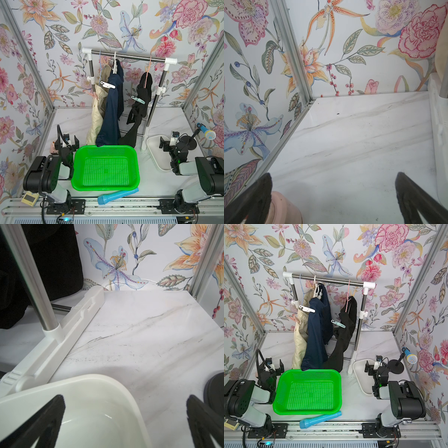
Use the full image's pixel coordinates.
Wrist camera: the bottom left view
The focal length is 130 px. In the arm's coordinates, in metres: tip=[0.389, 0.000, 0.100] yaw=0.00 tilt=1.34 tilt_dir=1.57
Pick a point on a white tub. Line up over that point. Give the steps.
White tub: at (85, 379)
Where the gripper would land: (123, 433)
Gap right in the picture ≈ -0.043 m
Gap up in the picture ≈ 0.031 m
Picture right, in the arm's axes = (cos(yaw), sin(yaw)) = (cos(0.00), sin(0.00)) = (1.000, 0.000)
Picture up, in the arm's axes = (-sin(yaw), cos(yaw)) = (0.000, 1.000)
Move = gap right * picture right + gap up * picture up = -0.043 * (1.000, 0.000) + 0.031 * (0.000, 1.000) = (-0.043, 0.031) m
Goal = tip + move = (0.389, 0.000) + (-0.043, 0.031) = (0.346, 0.031) m
Length of the move = sqrt((-0.043)^2 + 0.031^2) = 0.053 m
Lined up before the move (within 0.02 m)? 0.053 >= 0.02, so no
